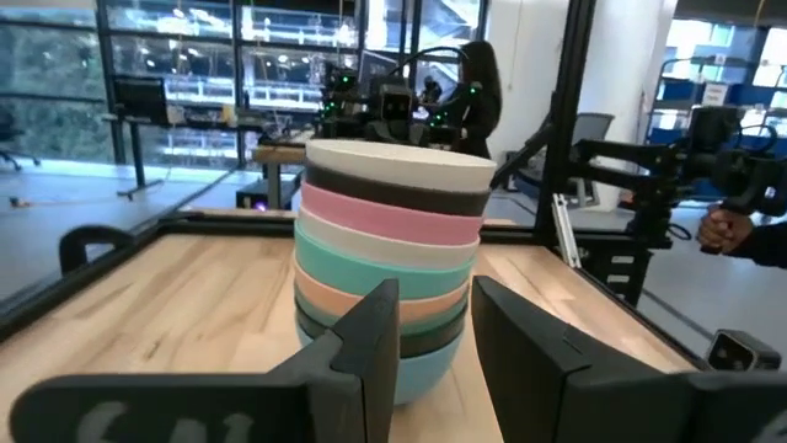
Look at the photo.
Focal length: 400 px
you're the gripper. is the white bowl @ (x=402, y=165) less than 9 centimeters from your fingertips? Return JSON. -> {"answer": false}
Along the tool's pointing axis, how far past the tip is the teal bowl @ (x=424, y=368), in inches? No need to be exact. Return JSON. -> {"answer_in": 5}
